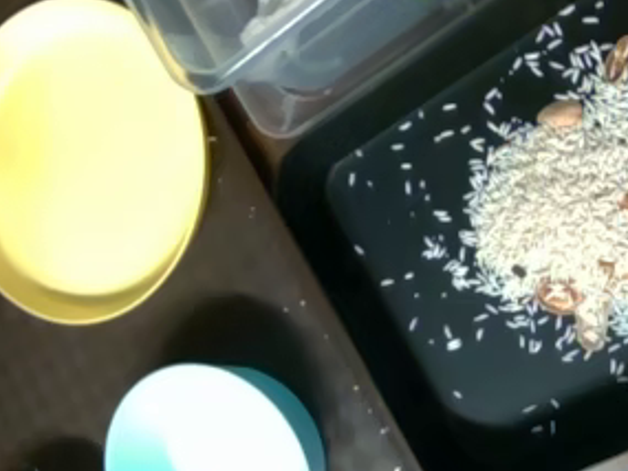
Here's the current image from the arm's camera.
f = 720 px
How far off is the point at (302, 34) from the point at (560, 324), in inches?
6.8 in
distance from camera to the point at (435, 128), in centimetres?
Estimated at 34.5 cm.
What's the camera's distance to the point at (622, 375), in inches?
12.4 in or so.
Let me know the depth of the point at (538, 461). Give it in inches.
The point at (538, 461) sits about 13.0 in away.
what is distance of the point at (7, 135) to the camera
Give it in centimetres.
About 44.7 cm from the camera.
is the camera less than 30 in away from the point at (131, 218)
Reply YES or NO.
YES.
